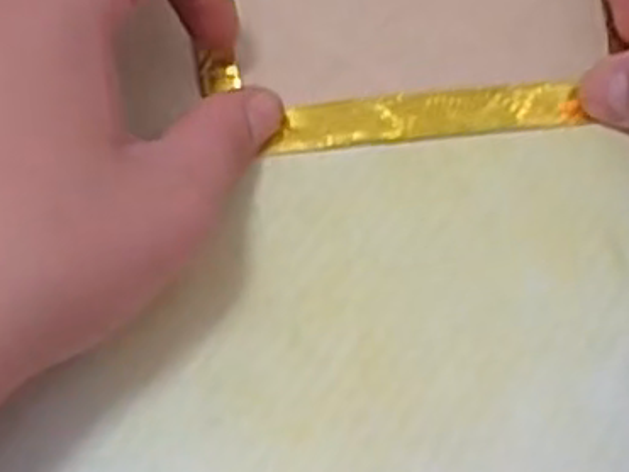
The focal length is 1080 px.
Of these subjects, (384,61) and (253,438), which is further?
(384,61)

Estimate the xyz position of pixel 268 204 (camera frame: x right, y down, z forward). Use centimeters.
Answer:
(-1.2, -0.8, 28.9)

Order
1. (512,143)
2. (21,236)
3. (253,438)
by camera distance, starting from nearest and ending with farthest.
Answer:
(21,236)
(253,438)
(512,143)

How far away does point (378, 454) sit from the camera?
25.9 centimetres

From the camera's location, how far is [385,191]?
288 mm

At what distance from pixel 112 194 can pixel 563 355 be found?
0.119 metres

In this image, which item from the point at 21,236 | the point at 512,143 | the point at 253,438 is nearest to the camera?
the point at 21,236

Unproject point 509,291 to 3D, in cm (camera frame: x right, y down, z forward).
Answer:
(5.0, 1.4, 27.7)

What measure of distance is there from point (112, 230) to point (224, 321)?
5.4 cm

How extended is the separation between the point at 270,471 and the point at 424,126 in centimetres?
10.6

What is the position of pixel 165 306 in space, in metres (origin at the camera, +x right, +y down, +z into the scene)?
(-0.038, 0.018, 0.276)

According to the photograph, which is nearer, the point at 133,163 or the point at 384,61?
the point at 133,163

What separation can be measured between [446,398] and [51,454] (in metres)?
0.096

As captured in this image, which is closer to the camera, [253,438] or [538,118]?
[253,438]

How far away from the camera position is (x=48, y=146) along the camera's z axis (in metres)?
0.227

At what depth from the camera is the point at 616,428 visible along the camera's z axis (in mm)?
263

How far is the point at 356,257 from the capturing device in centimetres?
28.0

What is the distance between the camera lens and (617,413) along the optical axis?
26.4cm

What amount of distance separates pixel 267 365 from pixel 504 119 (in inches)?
3.85

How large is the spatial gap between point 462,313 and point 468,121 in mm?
59

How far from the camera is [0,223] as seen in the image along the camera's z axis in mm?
220

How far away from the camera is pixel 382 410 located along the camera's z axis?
0.264m

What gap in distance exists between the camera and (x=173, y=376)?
267 millimetres
